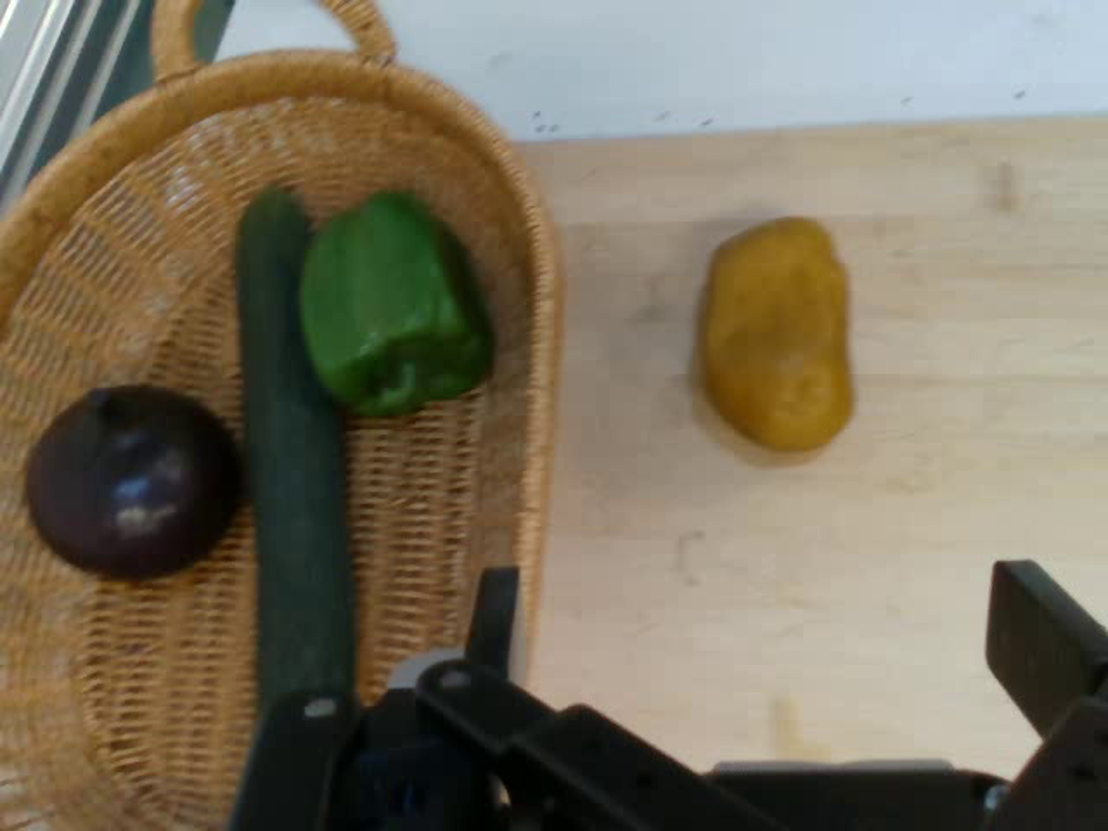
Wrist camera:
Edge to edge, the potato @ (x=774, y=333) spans 56 millimeters.
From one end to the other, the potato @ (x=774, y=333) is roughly 91 millimeters.
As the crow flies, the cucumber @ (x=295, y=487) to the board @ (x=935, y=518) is 245 millimeters.
